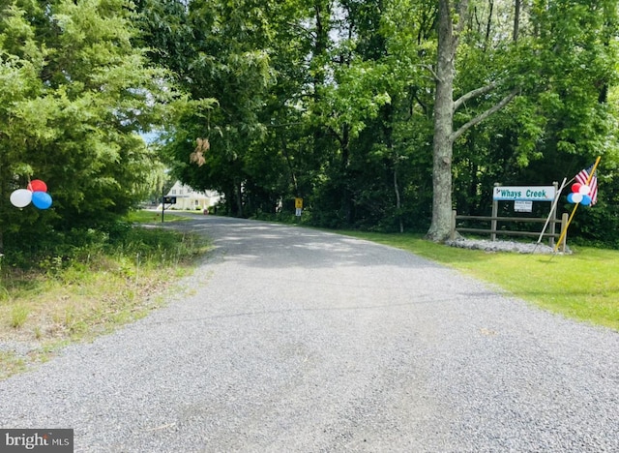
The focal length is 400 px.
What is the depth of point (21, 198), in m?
5.543
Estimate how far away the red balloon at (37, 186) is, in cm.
574.6
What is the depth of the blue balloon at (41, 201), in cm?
566.4
